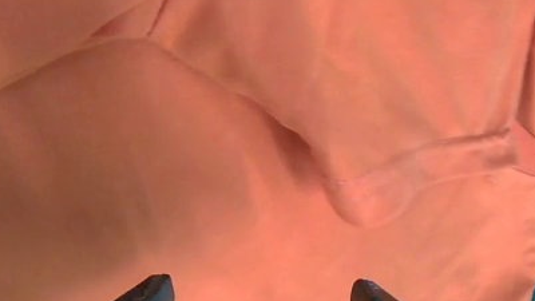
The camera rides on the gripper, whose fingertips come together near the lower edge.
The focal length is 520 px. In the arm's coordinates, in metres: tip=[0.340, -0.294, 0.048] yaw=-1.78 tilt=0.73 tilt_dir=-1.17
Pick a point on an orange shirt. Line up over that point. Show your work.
Orange shirt: pixel (270, 102)
Spot straight below the gripper: (202, 244)
Error right in the picture ≈ 0.016 m
Error up in the picture ≈ 0.048 m
Picture right, in the arm's axes = (cos(yaw), sin(yaw)) = (cos(-1.78), sin(-1.78)) = (-0.208, -0.978)
Picture up, in the arm's axes = (-sin(yaw), cos(yaw)) = (0.978, -0.208)
Move = error right * picture right + error up * picture up = 0.016 * (-0.208, -0.978) + 0.048 * (0.978, -0.208) = (0.044, -0.026) m
Goal = tip + move = (0.340, -0.294) + (0.044, -0.026) = (0.384, -0.320) m
Distance to move = sqrt(0.044^2 + (-0.026)^2) = 0.051 m
Lined up before the move (within 0.02 m)? 0.051 >= 0.02, so no
